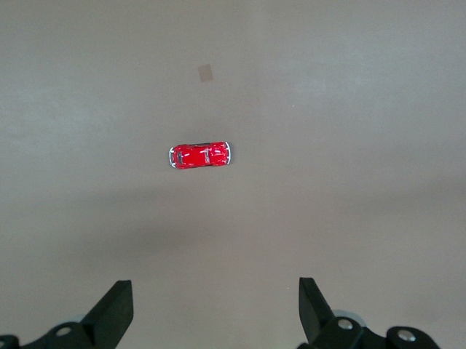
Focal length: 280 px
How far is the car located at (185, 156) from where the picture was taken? 52.2 centimetres.
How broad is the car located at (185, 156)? 4.0 centimetres.
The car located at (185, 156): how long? 11.8 centimetres.
